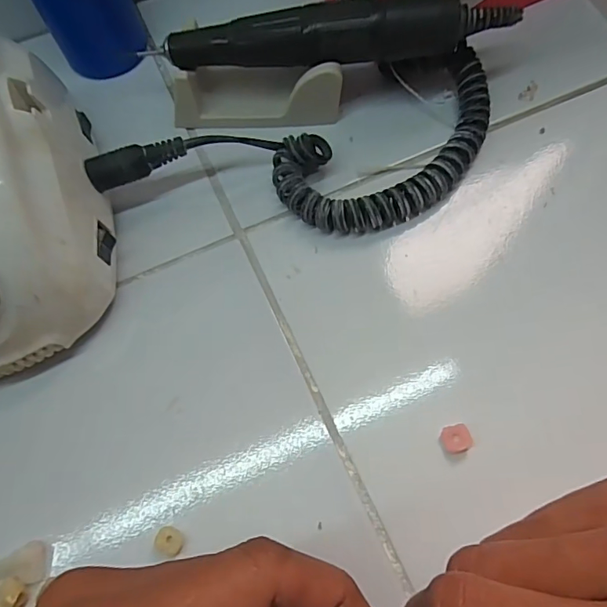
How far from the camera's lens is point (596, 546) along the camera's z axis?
12.7 centimetres

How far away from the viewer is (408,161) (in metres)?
0.251

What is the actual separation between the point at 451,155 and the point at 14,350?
0.709 feet

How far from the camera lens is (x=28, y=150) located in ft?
0.616

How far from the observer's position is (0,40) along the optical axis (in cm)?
20.7

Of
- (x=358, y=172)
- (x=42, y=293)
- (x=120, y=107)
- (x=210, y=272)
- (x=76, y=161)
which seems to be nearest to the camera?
(x=42, y=293)

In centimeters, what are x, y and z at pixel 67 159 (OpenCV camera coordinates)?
(-10.3, -6.3, 20.8)

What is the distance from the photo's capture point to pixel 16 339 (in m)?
0.194

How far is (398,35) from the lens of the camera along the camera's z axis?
0.227 meters

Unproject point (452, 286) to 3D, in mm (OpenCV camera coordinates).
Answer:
(175, -20, 563)

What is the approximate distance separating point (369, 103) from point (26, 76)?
6.66 inches

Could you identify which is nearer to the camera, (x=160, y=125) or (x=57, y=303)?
(x=57, y=303)

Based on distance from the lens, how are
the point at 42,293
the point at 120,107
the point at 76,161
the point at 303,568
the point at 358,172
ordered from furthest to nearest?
1. the point at 120,107
2. the point at 358,172
3. the point at 76,161
4. the point at 42,293
5. the point at 303,568

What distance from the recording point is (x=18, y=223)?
0.179 m

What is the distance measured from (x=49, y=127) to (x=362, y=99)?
16.2cm

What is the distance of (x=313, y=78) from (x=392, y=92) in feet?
0.180

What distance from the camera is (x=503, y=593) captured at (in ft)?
0.392

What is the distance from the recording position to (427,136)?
0.256 metres

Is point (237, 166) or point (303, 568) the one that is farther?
point (237, 166)

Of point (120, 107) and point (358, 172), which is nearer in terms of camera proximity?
point (358, 172)

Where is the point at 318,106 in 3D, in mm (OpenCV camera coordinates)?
(8, -103, 250)

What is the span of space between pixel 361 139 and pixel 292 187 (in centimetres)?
5.5
